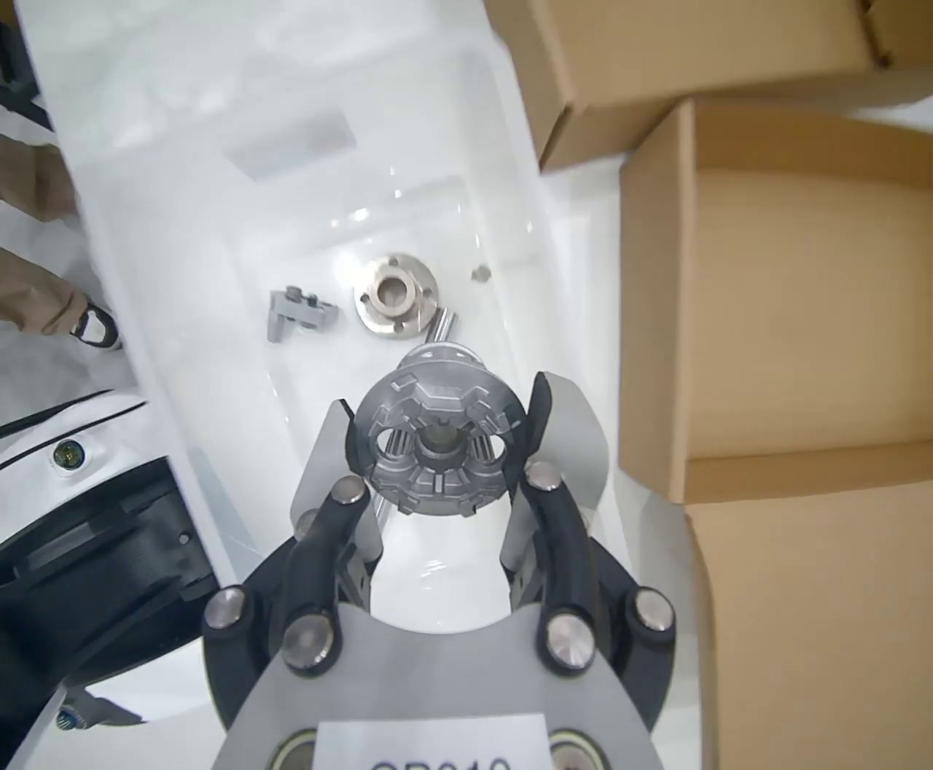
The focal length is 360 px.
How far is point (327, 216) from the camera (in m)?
0.239
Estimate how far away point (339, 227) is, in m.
0.240
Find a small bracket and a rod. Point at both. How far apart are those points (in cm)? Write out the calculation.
Small bracket: at (299, 313), depth ≈ 23.3 cm
Rod: at (440, 325), depth ≈ 24.3 cm
Gap across the image ≈ 9.3 cm
Depth gap = 24.3 − 23.3 = 1.0 cm
Straight-line distance = √(gap across the image² + depth gap²) = √(9.3² + 1.0²) = 9.4 cm
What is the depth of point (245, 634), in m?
0.063
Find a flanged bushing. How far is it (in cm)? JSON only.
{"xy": [397, 296], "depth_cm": 23.7}
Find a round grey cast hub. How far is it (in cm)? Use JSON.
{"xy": [438, 437], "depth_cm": 12.2}
